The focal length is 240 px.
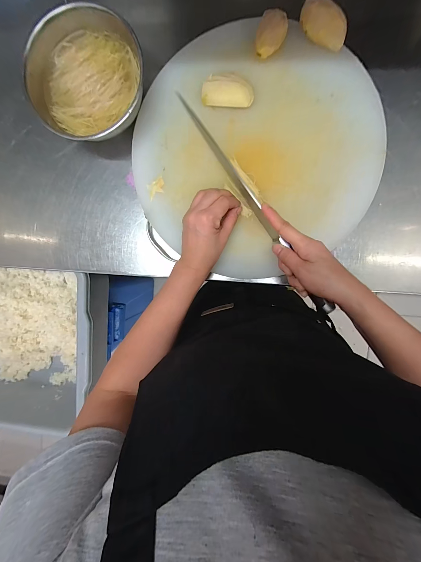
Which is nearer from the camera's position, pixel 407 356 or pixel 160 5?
pixel 407 356

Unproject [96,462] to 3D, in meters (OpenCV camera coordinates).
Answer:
(-0.092, 0.147, 0.191)

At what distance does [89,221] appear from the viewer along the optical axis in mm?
413

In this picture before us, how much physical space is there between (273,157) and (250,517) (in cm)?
38.7

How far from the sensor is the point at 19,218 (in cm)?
42.2

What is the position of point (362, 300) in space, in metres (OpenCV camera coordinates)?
(0.173, 0.023, 0.269)

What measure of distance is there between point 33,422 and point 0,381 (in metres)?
0.157

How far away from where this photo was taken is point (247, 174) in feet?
1.165

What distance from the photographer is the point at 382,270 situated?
1.215 ft

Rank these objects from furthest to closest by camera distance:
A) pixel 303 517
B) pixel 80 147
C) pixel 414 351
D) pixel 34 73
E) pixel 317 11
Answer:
pixel 80 147 → pixel 34 73 → pixel 317 11 → pixel 414 351 → pixel 303 517

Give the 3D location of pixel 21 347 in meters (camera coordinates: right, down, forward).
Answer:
(-0.551, 0.194, 0.690)

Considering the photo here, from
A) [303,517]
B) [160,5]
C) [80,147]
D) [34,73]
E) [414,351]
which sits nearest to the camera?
[303,517]

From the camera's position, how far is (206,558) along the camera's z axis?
11.5 centimetres

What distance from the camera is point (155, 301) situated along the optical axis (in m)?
0.334

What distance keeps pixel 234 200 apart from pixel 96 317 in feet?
1.649

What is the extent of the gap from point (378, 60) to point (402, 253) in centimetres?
56.4

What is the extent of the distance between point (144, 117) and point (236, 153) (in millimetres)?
157

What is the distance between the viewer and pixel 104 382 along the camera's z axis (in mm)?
287

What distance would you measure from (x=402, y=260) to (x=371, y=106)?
0.227 metres

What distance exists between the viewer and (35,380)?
72.4cm

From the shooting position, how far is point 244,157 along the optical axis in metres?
0.355

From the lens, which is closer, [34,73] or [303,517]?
[303,517]
